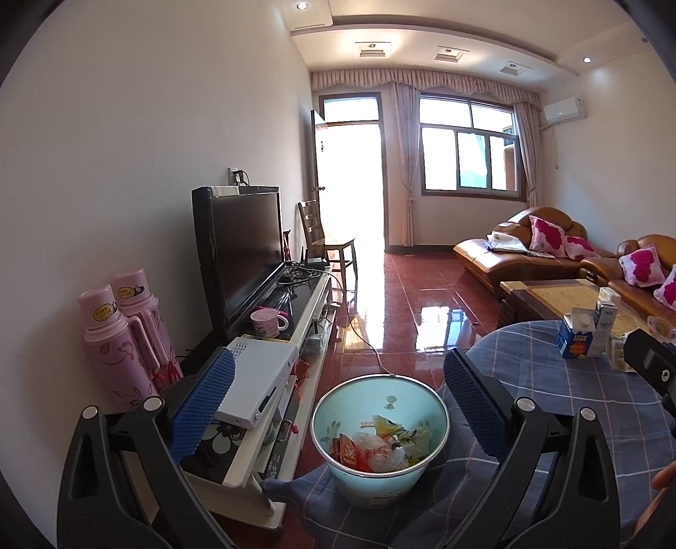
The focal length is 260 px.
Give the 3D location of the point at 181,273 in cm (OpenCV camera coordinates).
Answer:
(-56.4, -1.7, 81.6)

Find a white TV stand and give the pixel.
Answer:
[271,427]

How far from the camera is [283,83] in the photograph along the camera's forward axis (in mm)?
1847

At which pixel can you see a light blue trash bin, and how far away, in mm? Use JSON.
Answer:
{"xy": [379, 477], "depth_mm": 259}

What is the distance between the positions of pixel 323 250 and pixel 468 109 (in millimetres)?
3146

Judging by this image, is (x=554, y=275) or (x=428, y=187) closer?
(x=554, y=275)

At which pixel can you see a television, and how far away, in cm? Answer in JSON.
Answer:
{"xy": [245, 258], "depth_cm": 95.8}

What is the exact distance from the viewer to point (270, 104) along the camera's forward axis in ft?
5.187

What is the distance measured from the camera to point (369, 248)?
12.409ft

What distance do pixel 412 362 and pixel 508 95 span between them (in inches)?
165.38

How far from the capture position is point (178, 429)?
0.060m

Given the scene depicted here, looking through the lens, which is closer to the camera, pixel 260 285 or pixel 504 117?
pixel 260 285

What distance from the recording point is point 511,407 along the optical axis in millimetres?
63

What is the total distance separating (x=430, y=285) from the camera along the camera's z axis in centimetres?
253.6

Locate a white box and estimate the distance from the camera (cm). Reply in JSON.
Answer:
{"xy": [258, 380], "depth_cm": 61.8}

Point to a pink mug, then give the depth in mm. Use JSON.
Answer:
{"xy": [268, 323], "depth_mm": 891}

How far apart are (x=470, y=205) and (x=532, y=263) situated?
75.25 inches

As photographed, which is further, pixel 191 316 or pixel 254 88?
pixel 254 88

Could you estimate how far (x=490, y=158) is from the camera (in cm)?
323.5

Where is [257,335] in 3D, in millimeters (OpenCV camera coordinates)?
(-295, 209, 902)

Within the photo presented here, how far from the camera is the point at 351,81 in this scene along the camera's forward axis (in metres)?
2.937

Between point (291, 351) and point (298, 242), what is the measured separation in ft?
5.929
